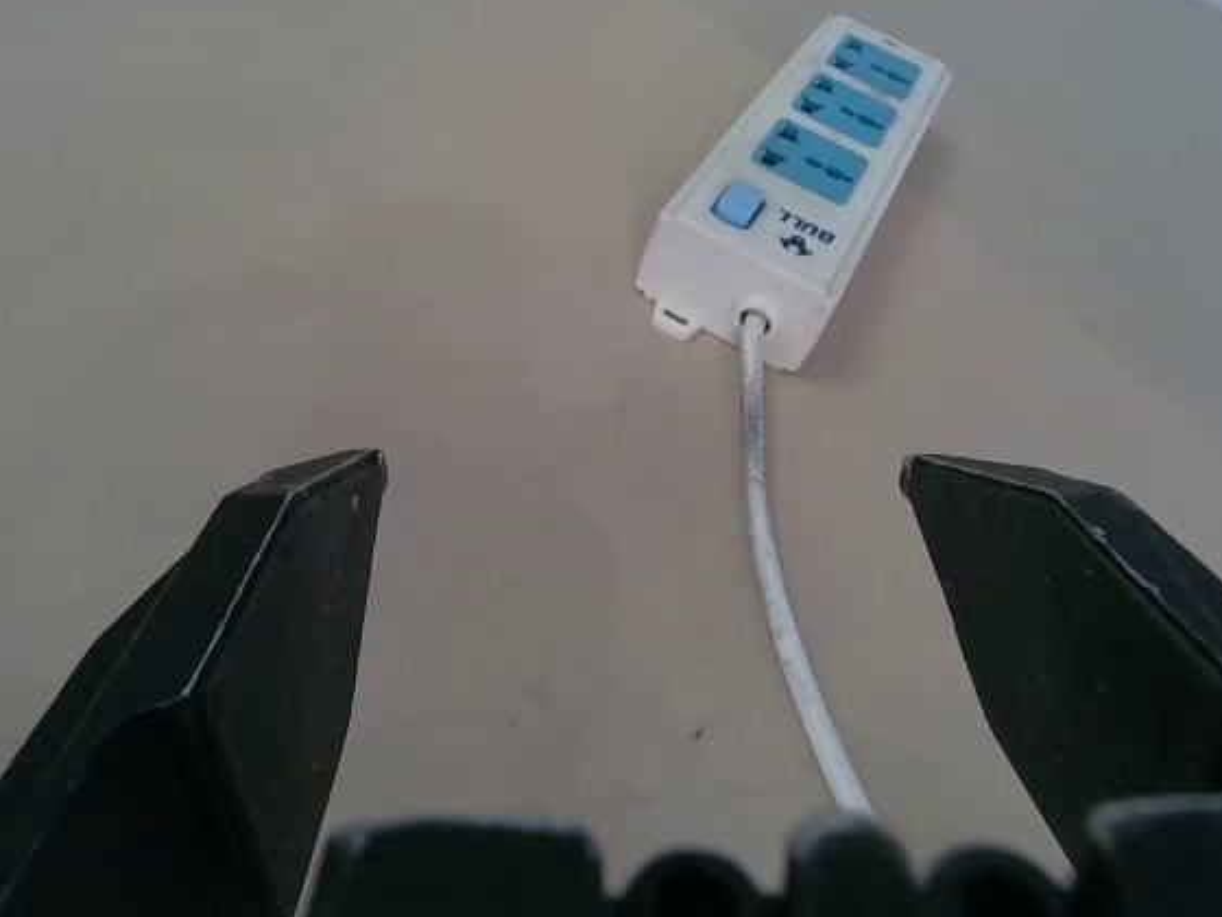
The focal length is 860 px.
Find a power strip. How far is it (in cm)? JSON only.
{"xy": [769, 230], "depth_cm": 23.1}
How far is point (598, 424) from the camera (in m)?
0.23
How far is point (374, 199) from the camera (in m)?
0.26
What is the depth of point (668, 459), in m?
0.23
